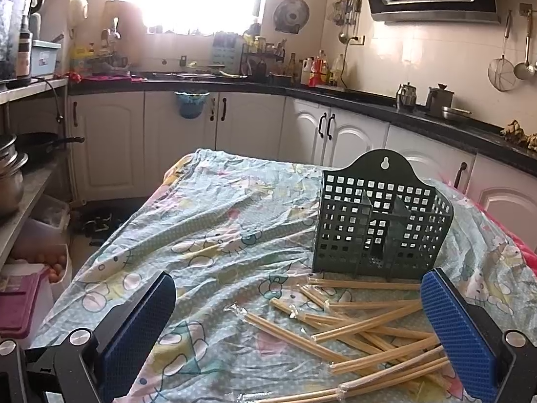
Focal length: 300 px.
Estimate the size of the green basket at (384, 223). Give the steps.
Actual span ≈ 17.4 cm
Opposite edges: (378, 275), (393, 151)
Span in pixels = √((393 − 378)² + (275 − 151)²) = 125 px
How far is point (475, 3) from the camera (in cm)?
102.4
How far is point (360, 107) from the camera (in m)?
1.196
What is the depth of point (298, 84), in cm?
197.5
